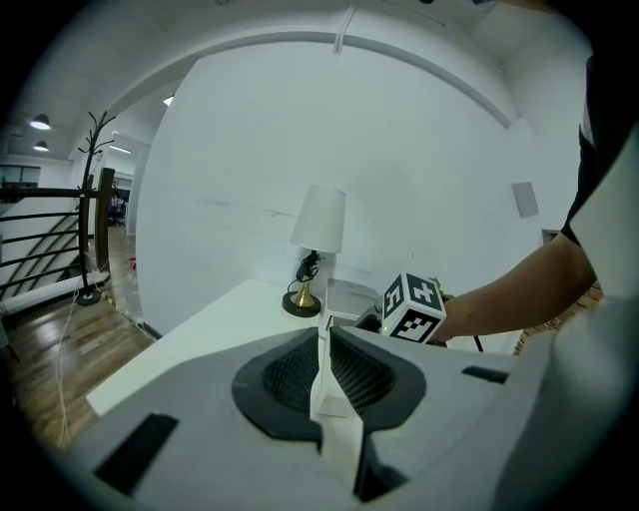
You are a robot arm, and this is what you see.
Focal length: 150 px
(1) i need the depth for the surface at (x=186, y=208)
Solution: 0.581 metres
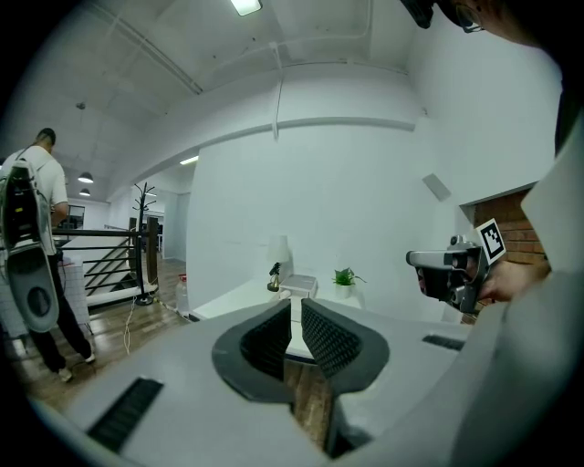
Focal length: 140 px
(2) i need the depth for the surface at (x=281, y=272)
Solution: 1.075 metres
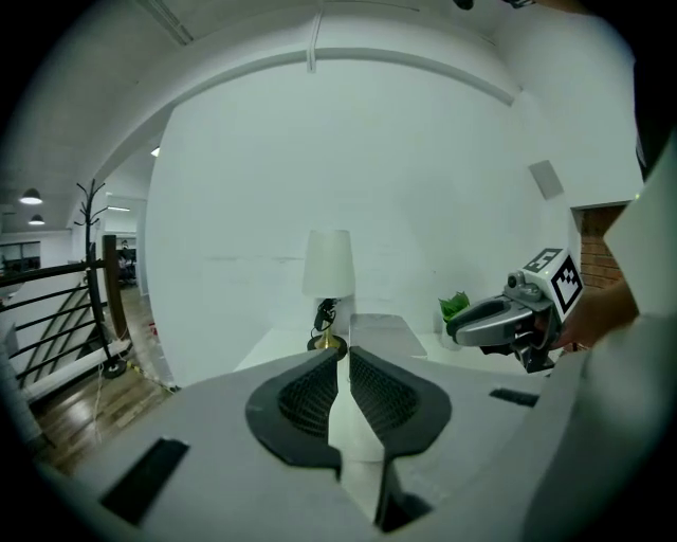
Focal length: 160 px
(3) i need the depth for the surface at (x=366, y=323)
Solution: 0.527 metres
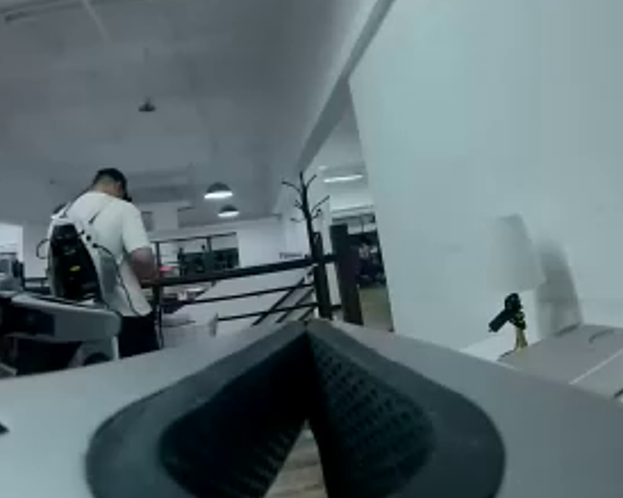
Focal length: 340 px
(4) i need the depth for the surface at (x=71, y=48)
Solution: 2.733 metres
